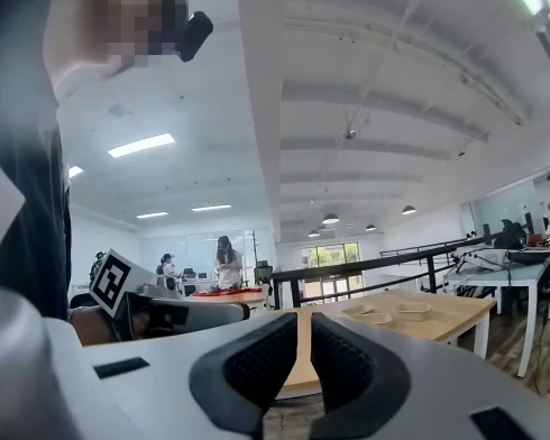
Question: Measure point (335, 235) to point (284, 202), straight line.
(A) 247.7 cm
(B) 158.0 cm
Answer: A

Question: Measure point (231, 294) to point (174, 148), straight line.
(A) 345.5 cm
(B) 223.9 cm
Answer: A

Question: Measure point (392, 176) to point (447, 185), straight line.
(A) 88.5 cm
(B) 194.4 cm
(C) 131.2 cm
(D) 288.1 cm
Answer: B

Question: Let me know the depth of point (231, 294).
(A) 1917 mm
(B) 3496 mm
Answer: A

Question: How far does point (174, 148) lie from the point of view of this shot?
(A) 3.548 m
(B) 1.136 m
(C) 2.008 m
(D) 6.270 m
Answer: A

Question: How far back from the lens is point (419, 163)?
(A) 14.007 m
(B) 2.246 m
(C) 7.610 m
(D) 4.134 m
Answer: D

